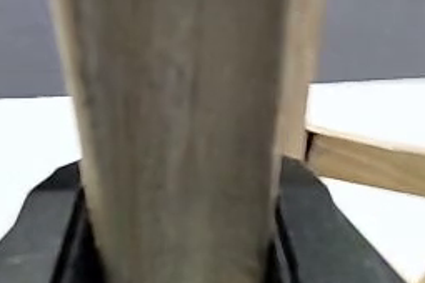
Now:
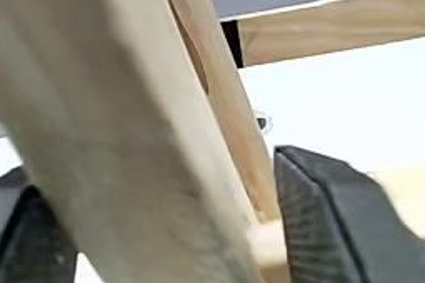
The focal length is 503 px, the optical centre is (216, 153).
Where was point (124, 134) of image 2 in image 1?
moved
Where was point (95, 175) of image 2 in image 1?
moved
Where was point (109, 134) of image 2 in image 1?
moved
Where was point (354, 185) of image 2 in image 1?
on the gripper
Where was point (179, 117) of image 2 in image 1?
moved
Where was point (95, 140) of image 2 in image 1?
moved
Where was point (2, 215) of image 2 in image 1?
on the gripper
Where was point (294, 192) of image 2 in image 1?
on the gripper
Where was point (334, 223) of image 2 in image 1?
on the gripper
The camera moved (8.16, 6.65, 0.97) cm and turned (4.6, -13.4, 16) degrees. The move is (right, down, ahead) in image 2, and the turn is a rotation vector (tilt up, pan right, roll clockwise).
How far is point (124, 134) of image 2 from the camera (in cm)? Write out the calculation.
In image 1: it moved, so can't triangulate
Depth by eye ~ 6.8 cm
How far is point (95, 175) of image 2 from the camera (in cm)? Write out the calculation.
In image 1: it moved, so can't triangulate
Depth by eye ~ 7.0 cm
